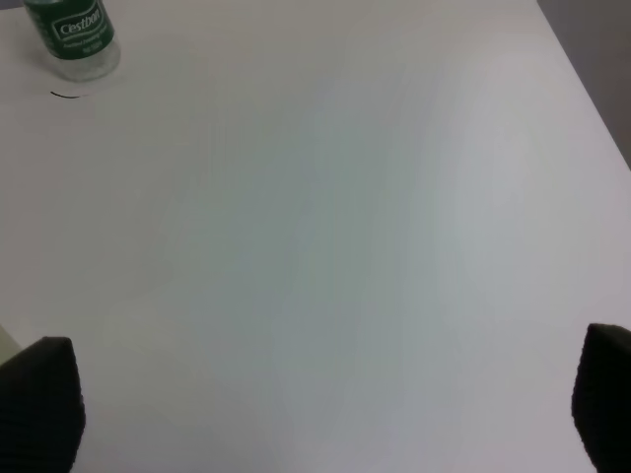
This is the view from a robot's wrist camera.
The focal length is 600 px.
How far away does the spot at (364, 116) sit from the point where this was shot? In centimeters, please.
47.5 cm
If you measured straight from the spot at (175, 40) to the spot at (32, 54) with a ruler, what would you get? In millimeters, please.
117 mm
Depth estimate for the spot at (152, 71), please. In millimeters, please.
496 mm
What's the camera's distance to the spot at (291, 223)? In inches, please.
16.1 in
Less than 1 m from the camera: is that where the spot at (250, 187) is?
yes
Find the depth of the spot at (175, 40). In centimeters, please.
52.1 cm
